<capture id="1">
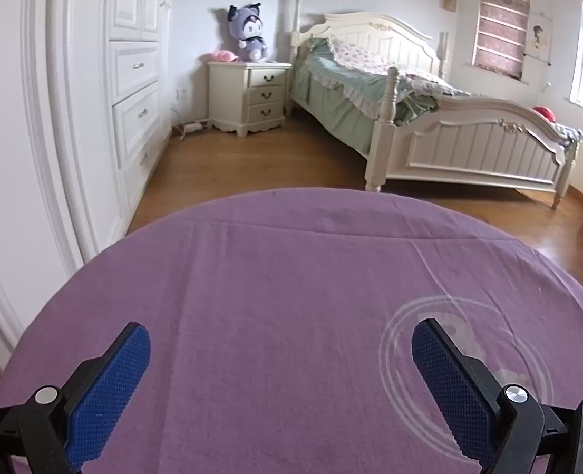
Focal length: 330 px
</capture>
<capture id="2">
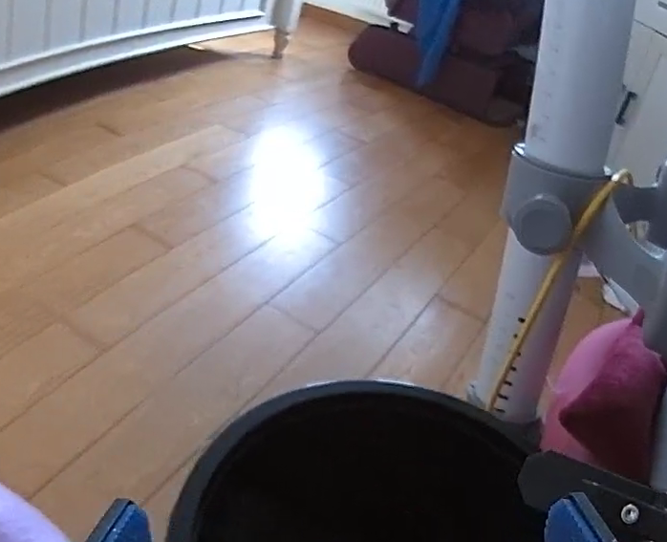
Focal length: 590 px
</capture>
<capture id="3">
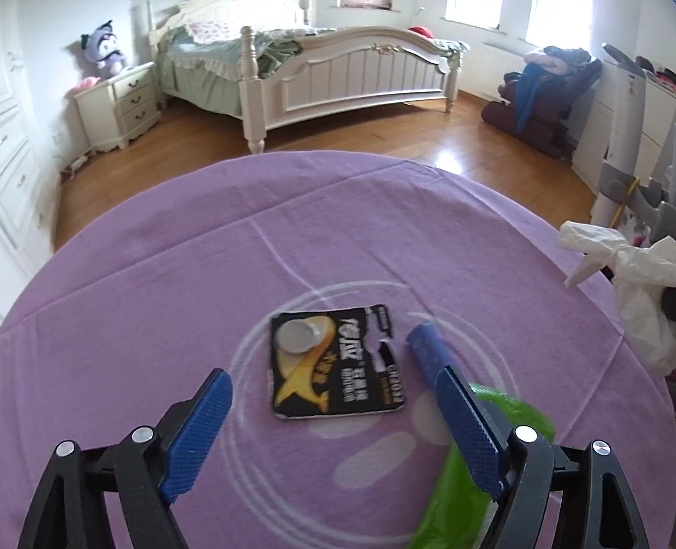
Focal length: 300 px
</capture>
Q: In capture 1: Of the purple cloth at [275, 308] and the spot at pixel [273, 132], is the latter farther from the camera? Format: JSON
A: {"value": true}
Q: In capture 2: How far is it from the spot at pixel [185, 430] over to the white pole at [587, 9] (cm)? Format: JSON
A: {"value_cm": 76.5}
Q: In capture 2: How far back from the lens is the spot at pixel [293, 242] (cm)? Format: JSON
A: {"value_cm": 134.2}
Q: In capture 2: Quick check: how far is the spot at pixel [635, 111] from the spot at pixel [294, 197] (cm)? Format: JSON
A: {"value_cm": 128.5}
